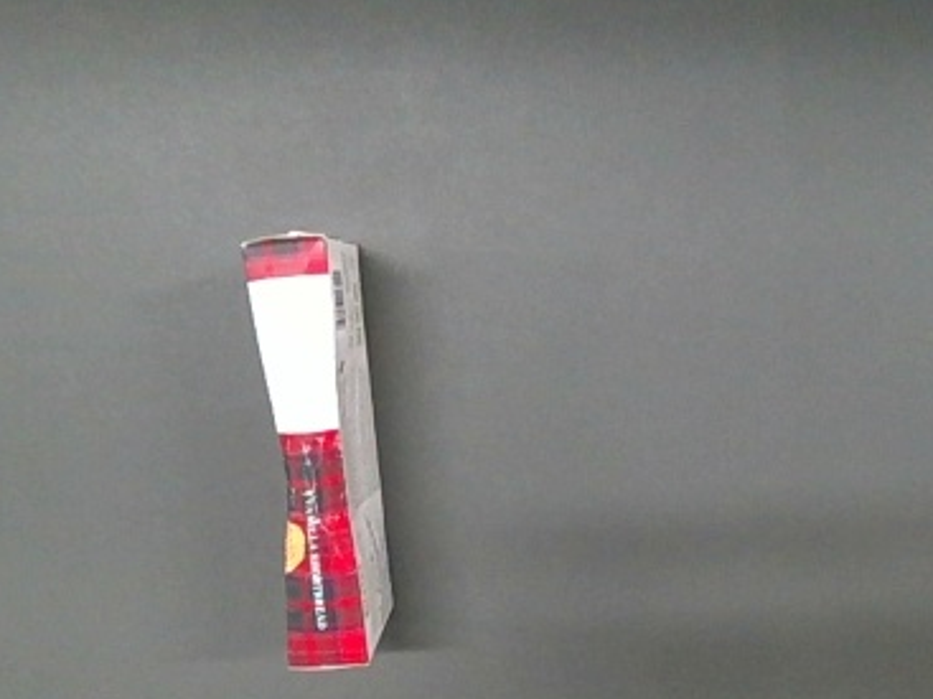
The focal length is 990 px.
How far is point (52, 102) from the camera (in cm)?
50.0
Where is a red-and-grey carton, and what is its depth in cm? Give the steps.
Position in the image: (319, 456)
Endpoints: (298, 231), (346, 666)
Size in pixels = √((346 − 298)² + (666 − 231)²) = 438 px
Physical size ≈ 21.4 cm
Depth = focal length × physical size ÷ size in pixels = 990 × 21.4 ÷ 438 = 48.4 cm
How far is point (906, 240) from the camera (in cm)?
51.3
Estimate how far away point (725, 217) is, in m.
0.511
